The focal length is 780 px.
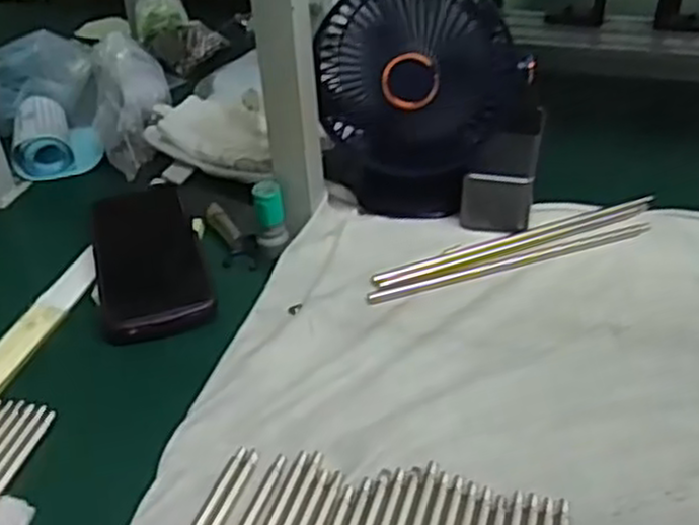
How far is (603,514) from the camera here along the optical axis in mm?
411

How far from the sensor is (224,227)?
627 millimetres

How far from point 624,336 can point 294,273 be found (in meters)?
0.232

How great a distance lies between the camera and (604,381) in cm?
48.2

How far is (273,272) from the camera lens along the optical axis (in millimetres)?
582

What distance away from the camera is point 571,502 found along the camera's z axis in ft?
1.357

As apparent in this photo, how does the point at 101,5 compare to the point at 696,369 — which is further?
the point at 101,5

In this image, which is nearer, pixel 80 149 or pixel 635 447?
pixel 635 447

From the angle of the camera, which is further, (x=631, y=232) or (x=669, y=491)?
(x=631, y=232)

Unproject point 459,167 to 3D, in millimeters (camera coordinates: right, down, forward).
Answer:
(84, -73, 602)

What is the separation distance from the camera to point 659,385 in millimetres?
478

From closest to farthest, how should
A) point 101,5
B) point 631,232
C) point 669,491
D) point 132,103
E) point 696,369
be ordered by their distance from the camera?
point 669,491 < point 696,369 < point 631,232 < point 132,103 < point 101,5

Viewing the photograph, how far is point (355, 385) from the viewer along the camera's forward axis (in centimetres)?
48.5

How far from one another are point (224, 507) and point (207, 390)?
90mm

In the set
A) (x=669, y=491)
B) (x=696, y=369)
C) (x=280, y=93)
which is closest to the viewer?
(x=669, y=491)

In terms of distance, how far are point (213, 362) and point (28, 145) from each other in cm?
33.8

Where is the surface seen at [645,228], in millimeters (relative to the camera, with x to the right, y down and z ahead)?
(223, -26, 595)

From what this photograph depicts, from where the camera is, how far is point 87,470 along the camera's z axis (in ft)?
1.488

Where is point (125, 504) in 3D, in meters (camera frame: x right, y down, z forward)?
(-0.125, 0.134, 0.428)

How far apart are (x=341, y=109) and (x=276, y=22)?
12.9 cm

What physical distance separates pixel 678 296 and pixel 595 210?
10.7 cm

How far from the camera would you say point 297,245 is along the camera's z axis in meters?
0.593

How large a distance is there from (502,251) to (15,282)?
1.543ft
